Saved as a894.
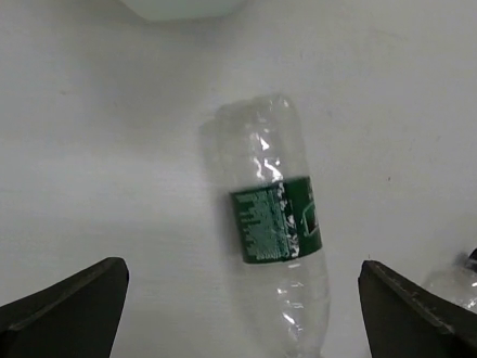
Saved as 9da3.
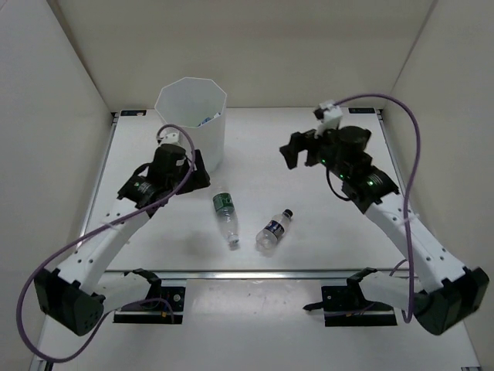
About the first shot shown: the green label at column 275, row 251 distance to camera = 29.6cm
